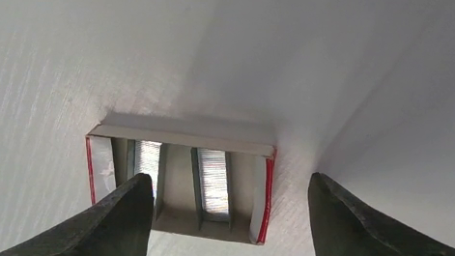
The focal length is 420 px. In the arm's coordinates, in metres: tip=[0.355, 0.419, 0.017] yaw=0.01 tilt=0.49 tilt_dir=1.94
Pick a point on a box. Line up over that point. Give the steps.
Box: pixel (206, 157)
Going straight down, the gripper lands at: (231, 176)
Error right in the picture ≈ -0.009 m
Error up in the picture ≈ 0.006 m
Picture right, in the arm's axes = (cos(yaw), sin(yaw)) = (cos(0.01), sin(0.01)) = (1.000, 0.010)
Picture up, in the arm's axes = (-sin(yaw), cos(yaw)) = (-0.010, 1.000)
Move = error right · picture right + error up · picture up = -0.009 · (1.000, 0.010) + 0.006 · (-0.010, 1.000) = (-0.009, 0.006) m
Target = tip + move = (0.355, 0.419) + (-0.009, 0.006) = (0.346, 0.425) m
Distance to move = √((-0.009)² + 0.006²) = 0.011 m
Lined up before the move (within 0.02 m)? 0.011 < 0.02, so yes
